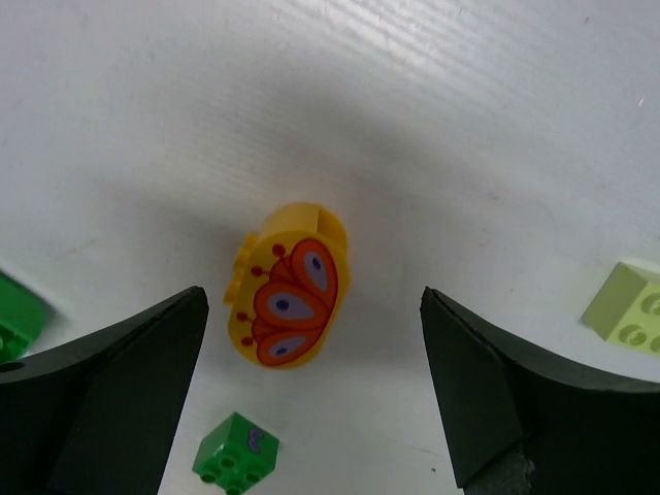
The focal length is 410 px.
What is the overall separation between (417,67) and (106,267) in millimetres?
156

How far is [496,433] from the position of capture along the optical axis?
0.281 ft

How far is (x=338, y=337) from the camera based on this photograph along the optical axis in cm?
19.6

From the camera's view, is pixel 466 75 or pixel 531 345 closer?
pixel 531 345

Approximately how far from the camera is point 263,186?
0.165 m

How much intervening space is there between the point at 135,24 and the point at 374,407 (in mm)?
202

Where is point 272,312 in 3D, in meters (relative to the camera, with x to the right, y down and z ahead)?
(-0.022, 0.023, 0.153)

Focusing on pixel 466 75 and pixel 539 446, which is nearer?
pixel 539 446

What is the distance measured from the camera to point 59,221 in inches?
6.77

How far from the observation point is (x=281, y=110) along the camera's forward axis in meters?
0.153

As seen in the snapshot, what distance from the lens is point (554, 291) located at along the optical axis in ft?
0.604

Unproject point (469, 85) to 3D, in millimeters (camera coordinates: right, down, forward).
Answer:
(51, -62, 148)

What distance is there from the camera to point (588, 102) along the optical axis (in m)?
0.150

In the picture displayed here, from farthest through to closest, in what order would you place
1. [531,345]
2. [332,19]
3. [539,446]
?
[332,19], [531,345], [539,446]

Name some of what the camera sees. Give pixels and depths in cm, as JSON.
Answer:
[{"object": "pale yellow-green lego", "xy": [629, 307], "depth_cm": 16.7}]

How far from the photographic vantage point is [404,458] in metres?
0.231

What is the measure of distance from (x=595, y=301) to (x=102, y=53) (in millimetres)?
230

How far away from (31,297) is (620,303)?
26.2 cm
